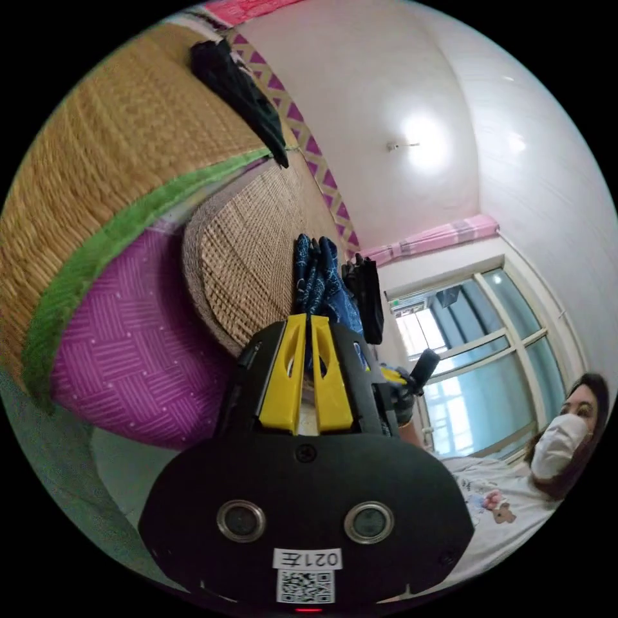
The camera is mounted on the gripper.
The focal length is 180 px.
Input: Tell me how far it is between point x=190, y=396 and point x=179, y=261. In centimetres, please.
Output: 11 cm
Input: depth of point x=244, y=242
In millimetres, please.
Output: 210 mm
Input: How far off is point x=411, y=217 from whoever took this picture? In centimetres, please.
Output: 215 cm
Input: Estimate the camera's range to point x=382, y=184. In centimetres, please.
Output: 187 cm
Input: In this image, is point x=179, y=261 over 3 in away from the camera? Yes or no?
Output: Yes
